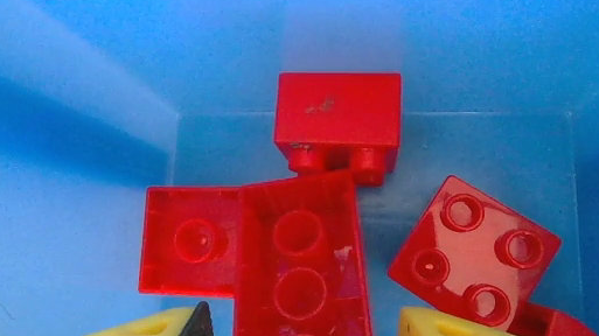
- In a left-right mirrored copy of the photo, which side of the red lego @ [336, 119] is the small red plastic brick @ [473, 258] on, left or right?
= left
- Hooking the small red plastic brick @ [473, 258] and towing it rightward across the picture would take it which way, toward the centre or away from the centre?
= away from the centre
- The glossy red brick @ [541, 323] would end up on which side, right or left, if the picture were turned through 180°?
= left
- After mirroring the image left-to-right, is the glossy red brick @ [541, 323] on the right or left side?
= left
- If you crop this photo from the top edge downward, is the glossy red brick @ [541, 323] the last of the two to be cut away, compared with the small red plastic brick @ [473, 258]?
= yes
